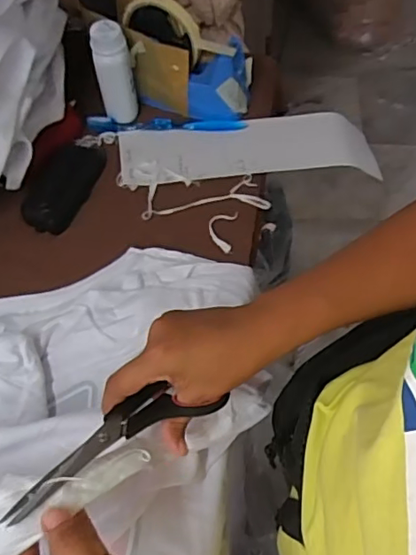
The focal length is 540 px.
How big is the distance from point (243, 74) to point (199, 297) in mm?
275

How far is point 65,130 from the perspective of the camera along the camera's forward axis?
0.639 m

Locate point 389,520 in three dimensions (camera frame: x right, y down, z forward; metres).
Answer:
(0.079, 0.107, 0.216)

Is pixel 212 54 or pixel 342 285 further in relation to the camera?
pixel 212 54

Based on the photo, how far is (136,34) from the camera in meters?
0.628

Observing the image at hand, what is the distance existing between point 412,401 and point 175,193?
0.439 meters

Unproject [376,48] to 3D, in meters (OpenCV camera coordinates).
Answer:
(0.560, -0.722, 1.891)

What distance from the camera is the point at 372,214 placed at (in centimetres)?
159.9

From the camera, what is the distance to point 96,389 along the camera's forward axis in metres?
0.490

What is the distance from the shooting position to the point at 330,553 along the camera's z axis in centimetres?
30.6

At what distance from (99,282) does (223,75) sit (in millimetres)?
272

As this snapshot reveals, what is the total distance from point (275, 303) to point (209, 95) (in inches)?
14.08

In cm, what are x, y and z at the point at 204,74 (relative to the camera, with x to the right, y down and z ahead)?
(0.0, -21.5, 64.6)

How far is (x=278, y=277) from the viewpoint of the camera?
49.18 inches

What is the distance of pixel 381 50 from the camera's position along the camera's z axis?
189.1 cm

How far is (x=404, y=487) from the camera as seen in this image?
0.703 feet

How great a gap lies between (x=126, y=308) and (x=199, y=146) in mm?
232

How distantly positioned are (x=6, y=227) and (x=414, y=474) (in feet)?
1.667

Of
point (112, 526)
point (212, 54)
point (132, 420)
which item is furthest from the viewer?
point (212, 54)

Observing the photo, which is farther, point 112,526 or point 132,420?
point 112,526

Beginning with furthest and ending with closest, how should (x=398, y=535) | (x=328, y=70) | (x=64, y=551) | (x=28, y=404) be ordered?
(x=328, y=70) → (x=28, y=404) → (x=64, y=551) → (x=398, y=535)

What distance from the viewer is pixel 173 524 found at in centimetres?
42.1

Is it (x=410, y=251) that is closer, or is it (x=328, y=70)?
(x=410, y=251)
